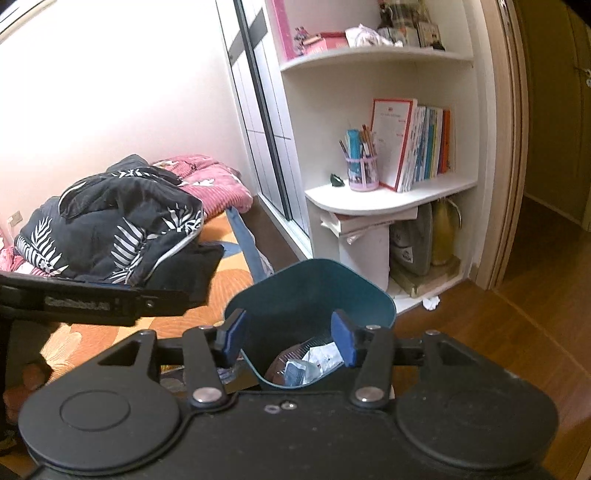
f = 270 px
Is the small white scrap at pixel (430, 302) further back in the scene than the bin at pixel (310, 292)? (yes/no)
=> yes
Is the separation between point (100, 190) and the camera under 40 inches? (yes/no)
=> yes
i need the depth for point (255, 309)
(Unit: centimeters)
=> 48.9 centimeters
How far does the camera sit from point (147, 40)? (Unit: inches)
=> 48.6 inches
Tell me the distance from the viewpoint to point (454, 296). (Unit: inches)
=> 36.1 inches
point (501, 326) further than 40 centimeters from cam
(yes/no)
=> yes
